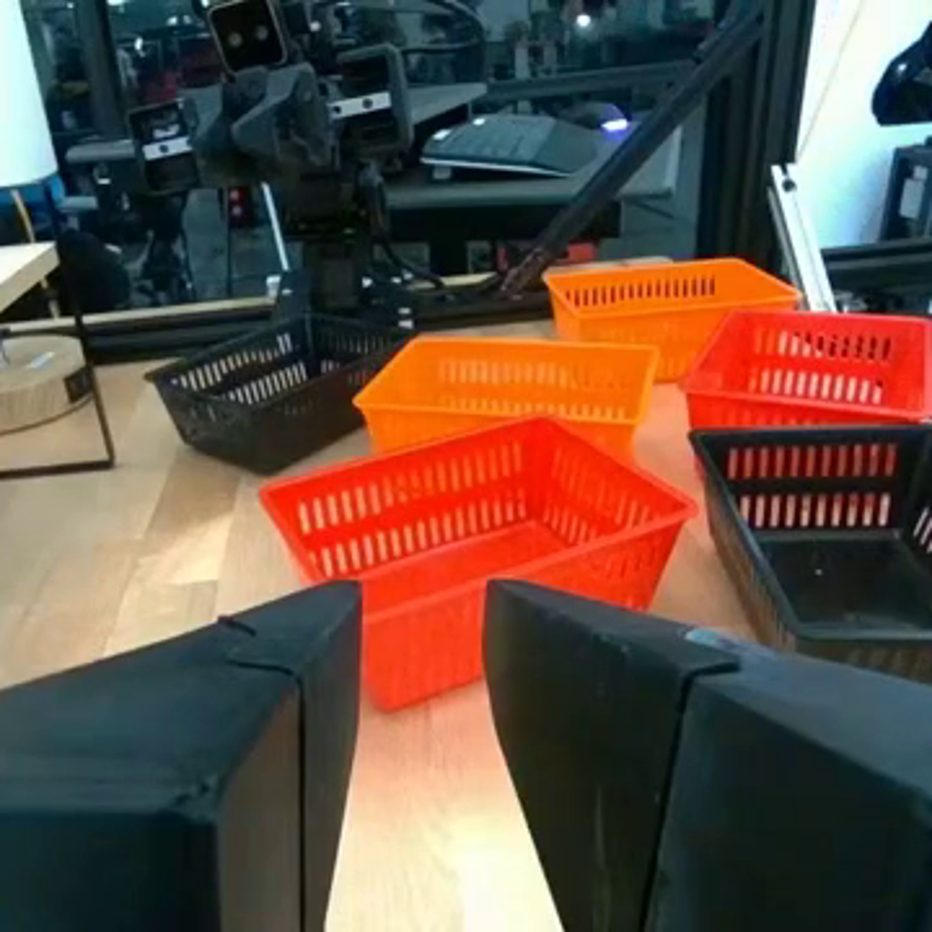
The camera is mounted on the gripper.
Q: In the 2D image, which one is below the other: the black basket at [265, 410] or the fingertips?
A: In the 2D image, the fingertips are below the black basket at [265, 410].
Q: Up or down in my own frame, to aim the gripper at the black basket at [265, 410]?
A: In the end effector's frame, pointing straight at the black basket at [265, 410] requires the gripper to move down.
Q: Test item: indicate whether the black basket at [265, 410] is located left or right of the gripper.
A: With respect to the fingers, the black basket at [265, 410] is located on the left.
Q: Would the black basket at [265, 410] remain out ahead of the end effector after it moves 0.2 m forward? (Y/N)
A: Y
